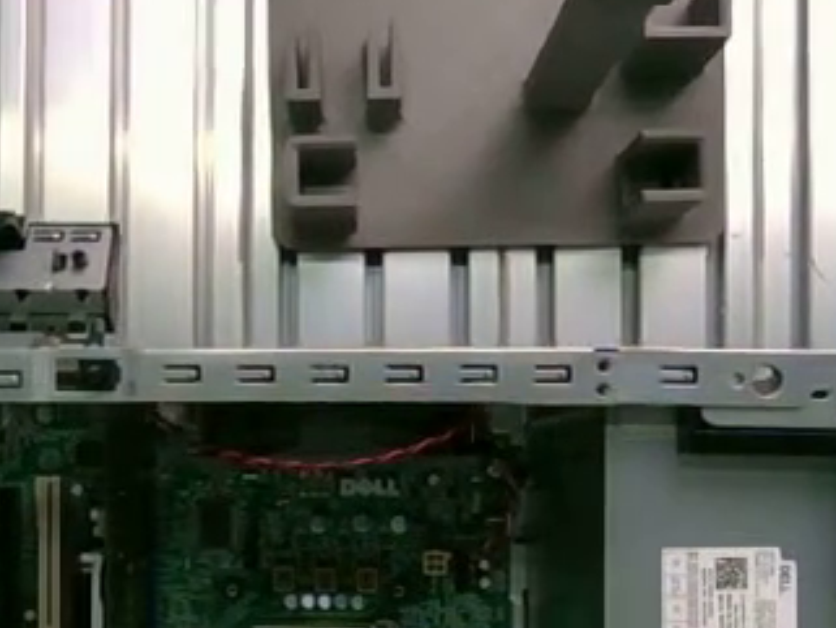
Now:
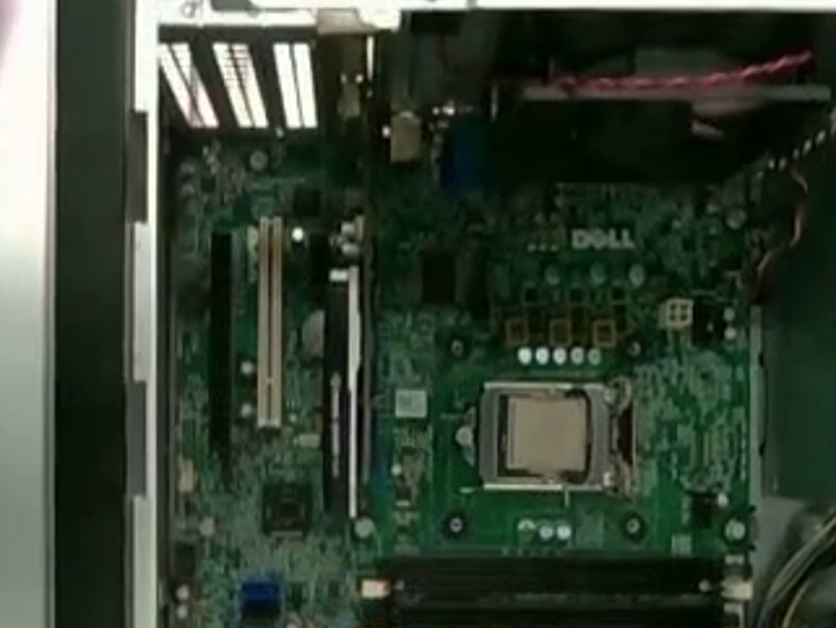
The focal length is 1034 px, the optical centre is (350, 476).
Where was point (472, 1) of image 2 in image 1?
[133, 394]
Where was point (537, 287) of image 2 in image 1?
[307, 534]
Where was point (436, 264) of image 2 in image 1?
[212, 511]
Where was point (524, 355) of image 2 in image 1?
[290, 601]
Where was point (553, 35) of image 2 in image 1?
[222, 408]
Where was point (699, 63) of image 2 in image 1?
[356, 435]
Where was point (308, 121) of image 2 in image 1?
hidden
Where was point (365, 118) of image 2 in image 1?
hidden
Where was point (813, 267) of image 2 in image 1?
[548, 535]
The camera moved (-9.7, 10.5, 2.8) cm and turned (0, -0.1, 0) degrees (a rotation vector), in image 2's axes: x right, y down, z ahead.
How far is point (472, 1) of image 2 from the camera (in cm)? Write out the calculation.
Match in image 1: (133, 394)
Lens distortion: small
Corrected for the turn = (133, 394) rotated by (0, 0.1, 0) degrees = (135, 394)
Shift in y = 394 - 1 = 393 px
Pixels from centre = 394 - 476 = -82 px
Depth = (focal length × move down - pixels from centre × move ahead) / shift = (1034 × 10.5 - (-82) × 2.8) / 393 = (10857 - (-229.6)) / 393 = 11086.6 / 393 = 28.2 cm
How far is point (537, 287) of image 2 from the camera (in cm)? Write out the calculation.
Match in image 1: (307, 534)
Lens distortion: small
Corrected for the turn = (307, 534) rotated by (0, 0.1, 0) degrees = (309, 534)
Shift in y = 534 - 287 = 247 px
Pixels from centre = 534 - 476 = 58 px
Depth = (focal length × move down - pixels from centre × move ahead) / shift = (1034 × 10.5 - 58 × 2.8) / 247 = (10857 - 162.4) / 247 = 10694.6 / 247 = 43.3 cm
